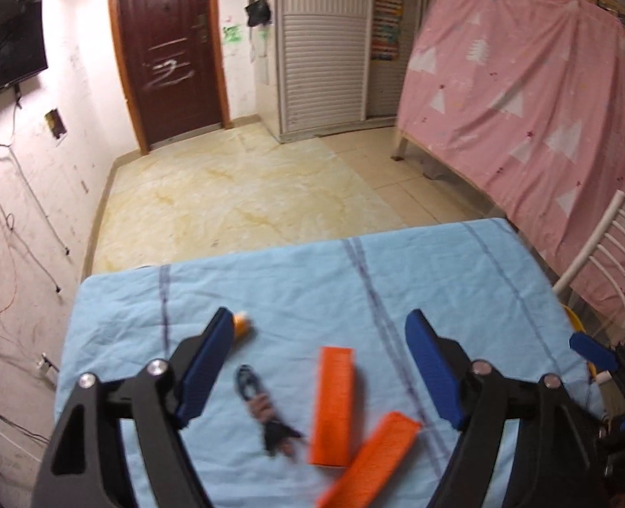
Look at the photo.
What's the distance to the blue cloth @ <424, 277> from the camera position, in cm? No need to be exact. 27 centimetres
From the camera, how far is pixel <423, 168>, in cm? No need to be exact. 176 centimetres
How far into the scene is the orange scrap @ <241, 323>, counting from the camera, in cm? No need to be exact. 22 centimetres
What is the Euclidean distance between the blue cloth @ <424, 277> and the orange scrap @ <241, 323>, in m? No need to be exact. 0.19 metres
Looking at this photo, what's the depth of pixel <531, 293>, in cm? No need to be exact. 24 centimetres
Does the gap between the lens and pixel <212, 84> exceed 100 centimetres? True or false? True
